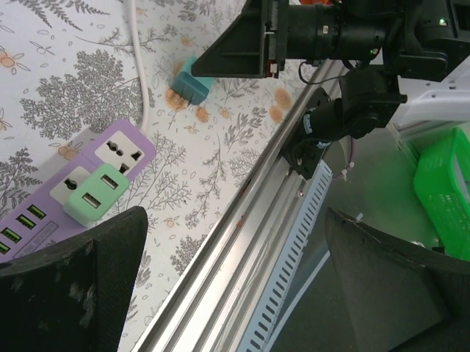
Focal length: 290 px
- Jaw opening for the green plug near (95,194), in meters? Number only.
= 0.026
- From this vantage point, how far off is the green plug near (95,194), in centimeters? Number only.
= 20.0
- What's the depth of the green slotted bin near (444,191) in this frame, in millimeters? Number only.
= 643
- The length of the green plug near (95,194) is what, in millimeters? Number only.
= 46
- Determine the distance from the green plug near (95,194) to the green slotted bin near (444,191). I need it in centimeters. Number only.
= 72.6
